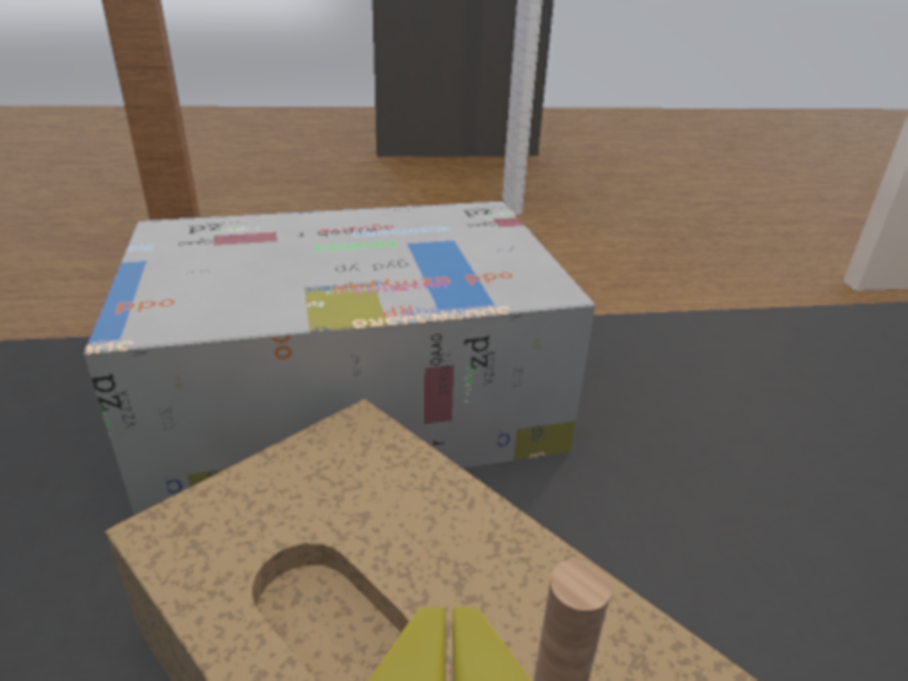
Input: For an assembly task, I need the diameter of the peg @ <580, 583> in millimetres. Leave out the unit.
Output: 12
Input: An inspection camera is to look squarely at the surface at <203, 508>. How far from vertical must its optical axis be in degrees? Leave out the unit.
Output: 0
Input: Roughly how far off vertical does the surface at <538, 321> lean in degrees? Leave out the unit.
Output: 0
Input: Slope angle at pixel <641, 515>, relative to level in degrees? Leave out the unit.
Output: 0
